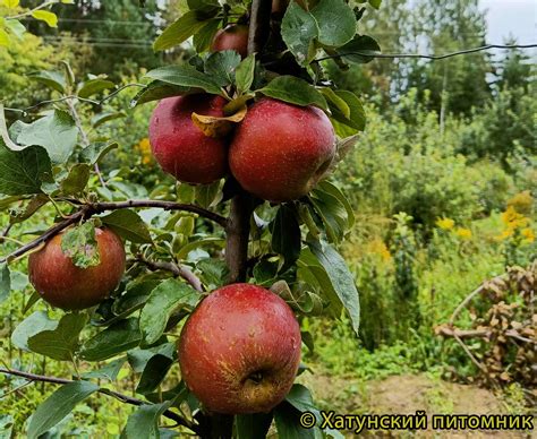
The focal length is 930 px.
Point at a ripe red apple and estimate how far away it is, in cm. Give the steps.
Pixel: (240, 350)
Endpoints: (227, 413), (254, 285)
Size in pixels = sqrt((254 - 227)^2 + (413 - 285)^2) = 131 px
Actual size ≈ 7.6 cm
Distance = focal length * actual size / size in pixels = 930 * 7.6 / 131 = 54.0 cm
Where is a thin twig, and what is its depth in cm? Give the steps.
Pixel: (84, 137)
Endpoints: (68, 100), (104, 187)
Size in pixels = sqrt((104 - 68)^2 + (187 - 100)^2) = 94 px
Actual size ≈ 8.0 cm
Distance = focal length * actual size / size in pixels = 930 * 8.0 / 94 = 79.1 cm
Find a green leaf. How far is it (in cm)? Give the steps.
Pixel: (337, 280)
Endpoints: (317, 241), (359, 326)
Size in pixels = sqrt((359 - 317)^2 + (326 - 241)^2) = 95 px
Actual size ≈ 6.4 cm
Distance = focal length * actual size / size in pixels = 930 * 6.4 / 95 = 62.7 cm
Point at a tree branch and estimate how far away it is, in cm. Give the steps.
Pixel: (175, 270)
Endpoints: (137, 256), (204, 290)
Size in pixels = sqrt((204 - 137)^2 + (290 - 256)^2) = 75 px
Actual size ≈ 5.5 cm
Distance = focal length * actual size / size in pixels = 930 * 5.5 / 75 = 68.2 cm
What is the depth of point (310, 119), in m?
0.564
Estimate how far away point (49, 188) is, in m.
0.574
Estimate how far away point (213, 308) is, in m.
0.551
